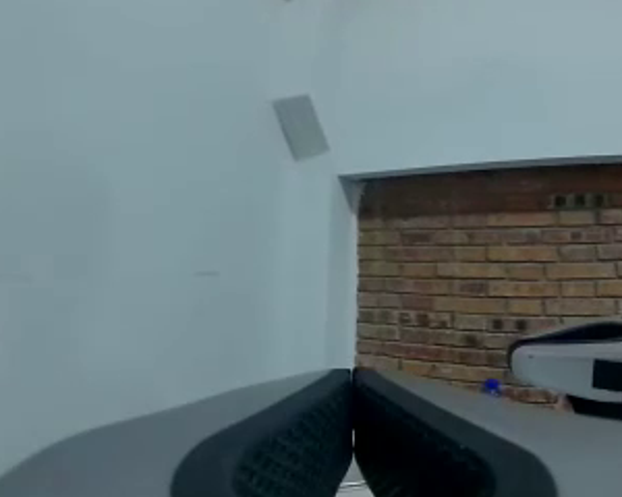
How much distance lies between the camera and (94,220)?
592 mm

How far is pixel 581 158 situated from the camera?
777 mm

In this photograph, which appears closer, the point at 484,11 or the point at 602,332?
the point at 602,332

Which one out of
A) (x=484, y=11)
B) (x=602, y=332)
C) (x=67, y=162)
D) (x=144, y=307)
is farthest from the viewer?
(x=484, y=11)

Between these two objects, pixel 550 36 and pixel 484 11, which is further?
pixel 484 11

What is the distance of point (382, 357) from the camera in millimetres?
1233

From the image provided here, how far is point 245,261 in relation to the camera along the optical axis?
99.0 cm

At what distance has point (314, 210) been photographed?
1.163 meters

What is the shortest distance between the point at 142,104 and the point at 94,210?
271 millimetres

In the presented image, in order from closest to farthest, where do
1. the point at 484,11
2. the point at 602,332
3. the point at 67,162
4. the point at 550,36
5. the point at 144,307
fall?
the point at 602,332
the point at 67,162
the point at 144,307
the point at 550,36
the point at 484,11

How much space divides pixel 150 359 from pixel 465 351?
3.374ft

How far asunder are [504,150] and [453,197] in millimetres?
283

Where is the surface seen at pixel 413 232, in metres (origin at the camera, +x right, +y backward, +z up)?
(0.405, -1.196, 0.059)

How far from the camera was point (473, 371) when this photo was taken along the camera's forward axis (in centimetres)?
105.1

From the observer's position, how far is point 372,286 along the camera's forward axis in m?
1.272

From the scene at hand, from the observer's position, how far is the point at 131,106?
640 millimetres

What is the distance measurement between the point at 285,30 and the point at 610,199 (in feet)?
4.689

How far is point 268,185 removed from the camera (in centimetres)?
108.6

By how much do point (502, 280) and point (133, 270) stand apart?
1.148m

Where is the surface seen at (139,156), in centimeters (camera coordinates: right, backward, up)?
(-40.0, -67.3, 20.5)

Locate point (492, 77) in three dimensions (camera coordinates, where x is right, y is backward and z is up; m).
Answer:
(0.640, -0.906, 0.612)

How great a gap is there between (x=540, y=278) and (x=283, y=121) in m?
1.114
